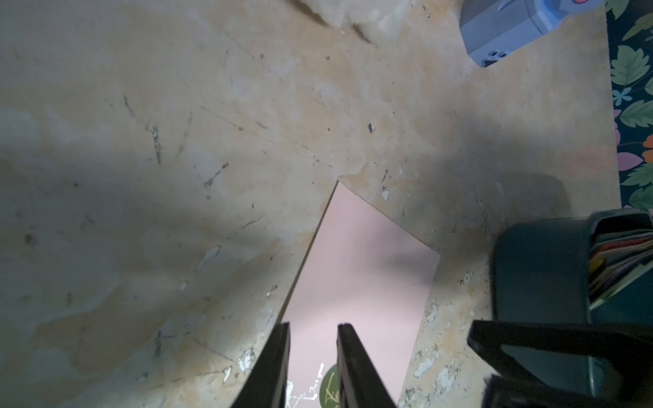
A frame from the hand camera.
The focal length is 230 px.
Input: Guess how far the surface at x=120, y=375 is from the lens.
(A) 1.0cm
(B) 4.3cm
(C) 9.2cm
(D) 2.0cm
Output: (C)
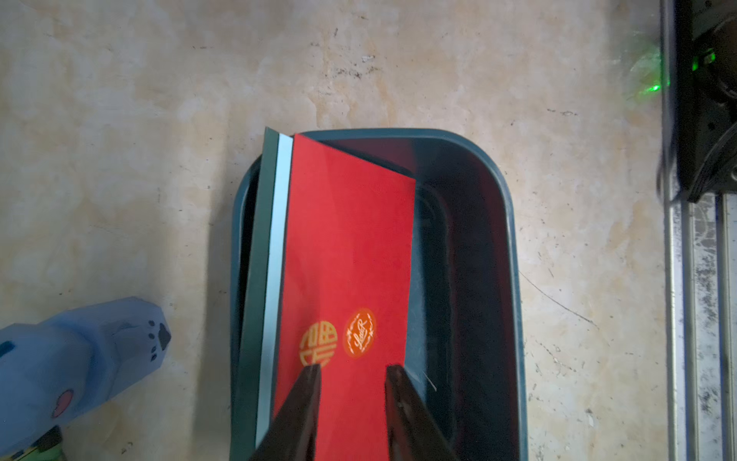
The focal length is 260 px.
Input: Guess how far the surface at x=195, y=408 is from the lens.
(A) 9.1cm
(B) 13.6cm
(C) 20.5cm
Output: (C)
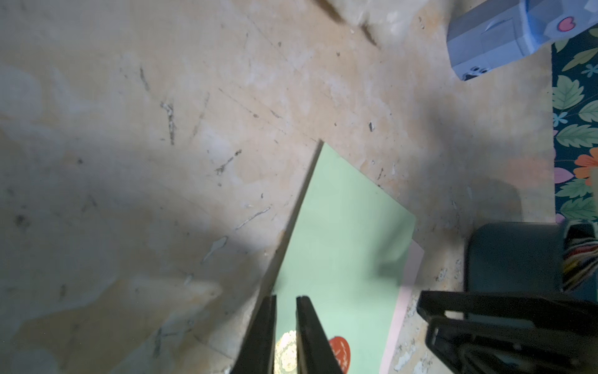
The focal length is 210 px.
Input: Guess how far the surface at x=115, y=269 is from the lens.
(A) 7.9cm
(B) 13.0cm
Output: (A)
